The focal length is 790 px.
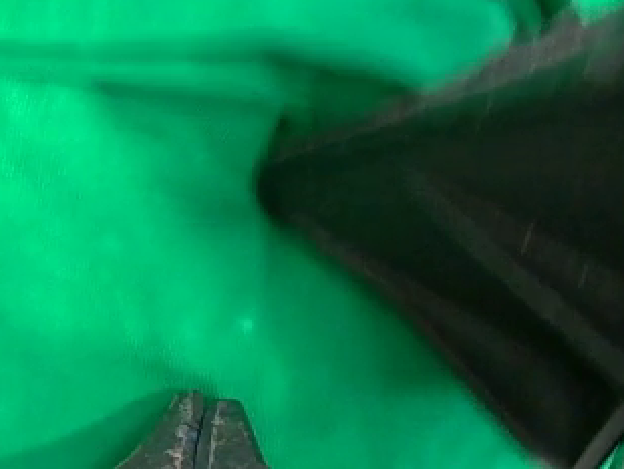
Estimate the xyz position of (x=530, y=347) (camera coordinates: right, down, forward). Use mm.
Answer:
(36, 19, 132)

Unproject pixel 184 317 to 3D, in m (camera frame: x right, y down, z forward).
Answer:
(-0.024, 0.015, 0.145)

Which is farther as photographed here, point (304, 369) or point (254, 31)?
point (304, 369)

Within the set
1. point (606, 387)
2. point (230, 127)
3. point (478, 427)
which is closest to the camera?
point (606, 387)

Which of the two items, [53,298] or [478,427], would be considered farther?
[478,427]

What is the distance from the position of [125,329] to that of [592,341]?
3.00 inches

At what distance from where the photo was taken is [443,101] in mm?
127

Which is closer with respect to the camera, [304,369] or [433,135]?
[433,135]

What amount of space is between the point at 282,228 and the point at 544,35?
0.058m

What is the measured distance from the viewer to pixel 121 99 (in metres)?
0.136

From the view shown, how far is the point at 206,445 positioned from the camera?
11.1cm

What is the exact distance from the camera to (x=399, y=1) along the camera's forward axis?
149mm

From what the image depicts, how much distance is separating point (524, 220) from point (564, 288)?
12mm

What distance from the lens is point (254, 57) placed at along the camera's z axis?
14.1cm

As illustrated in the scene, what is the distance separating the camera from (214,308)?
5.84 inches

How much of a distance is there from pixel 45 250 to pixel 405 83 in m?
0.071

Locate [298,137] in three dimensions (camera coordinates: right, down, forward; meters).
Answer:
(-0.003, -0.018, 0.151)

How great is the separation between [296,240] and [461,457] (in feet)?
0.221

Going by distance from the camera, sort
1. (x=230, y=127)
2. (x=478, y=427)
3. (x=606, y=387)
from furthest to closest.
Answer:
(x=478, y=427) → (x=230, y=127) → (x=606, y=387)

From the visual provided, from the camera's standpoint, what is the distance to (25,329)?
0.414 ft

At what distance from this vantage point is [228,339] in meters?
0.150

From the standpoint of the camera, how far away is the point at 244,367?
0.151m
